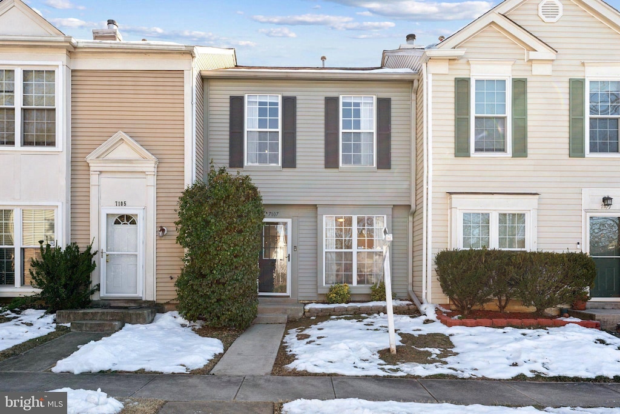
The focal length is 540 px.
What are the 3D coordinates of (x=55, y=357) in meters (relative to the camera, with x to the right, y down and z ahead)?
(-3.76, 2.23, 8.04)

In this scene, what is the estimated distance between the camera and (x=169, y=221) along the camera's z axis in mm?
11211

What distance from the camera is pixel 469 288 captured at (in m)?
10.1

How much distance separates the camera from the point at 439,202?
1133 centimetres

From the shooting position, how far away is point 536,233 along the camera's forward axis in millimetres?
11273

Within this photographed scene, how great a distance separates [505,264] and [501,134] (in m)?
2.94

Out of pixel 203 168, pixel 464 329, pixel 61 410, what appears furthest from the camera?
pixel 203 168

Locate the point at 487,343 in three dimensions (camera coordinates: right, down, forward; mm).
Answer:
(2908, 2229, 8914)

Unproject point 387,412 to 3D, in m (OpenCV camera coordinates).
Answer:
(0.79, 2.11, 5.60)

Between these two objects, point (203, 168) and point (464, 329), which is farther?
point (203, 168)

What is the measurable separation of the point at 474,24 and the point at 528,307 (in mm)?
5876

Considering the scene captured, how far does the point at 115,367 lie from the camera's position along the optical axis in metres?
7.51

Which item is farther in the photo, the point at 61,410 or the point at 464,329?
the point at 464,329

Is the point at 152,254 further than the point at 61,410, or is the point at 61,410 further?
the point at 152,254

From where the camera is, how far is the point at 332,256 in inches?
484

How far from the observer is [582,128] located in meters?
11.4

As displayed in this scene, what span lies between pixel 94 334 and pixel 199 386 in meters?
3.64

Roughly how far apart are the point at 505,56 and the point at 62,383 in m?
10.1

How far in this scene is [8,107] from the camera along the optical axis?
11.0 metres

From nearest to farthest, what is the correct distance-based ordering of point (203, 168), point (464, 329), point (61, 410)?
point (61, 410) < point (464, 329) < point (203, 168)

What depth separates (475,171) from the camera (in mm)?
11398

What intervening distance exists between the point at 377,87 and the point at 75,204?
6972mm

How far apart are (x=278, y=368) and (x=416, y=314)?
4.41m
